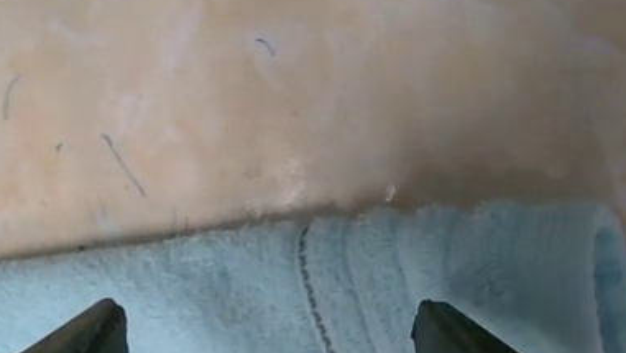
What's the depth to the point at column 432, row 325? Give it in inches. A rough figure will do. ~5 inches
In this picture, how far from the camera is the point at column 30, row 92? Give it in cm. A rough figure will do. ~24 centimetres
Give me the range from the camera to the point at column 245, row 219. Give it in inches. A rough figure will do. ~8 inches
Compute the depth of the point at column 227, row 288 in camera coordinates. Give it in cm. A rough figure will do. ~20 centimetres
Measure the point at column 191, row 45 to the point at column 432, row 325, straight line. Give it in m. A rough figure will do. ~0.11 metres
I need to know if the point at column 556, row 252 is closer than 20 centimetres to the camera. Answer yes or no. yes
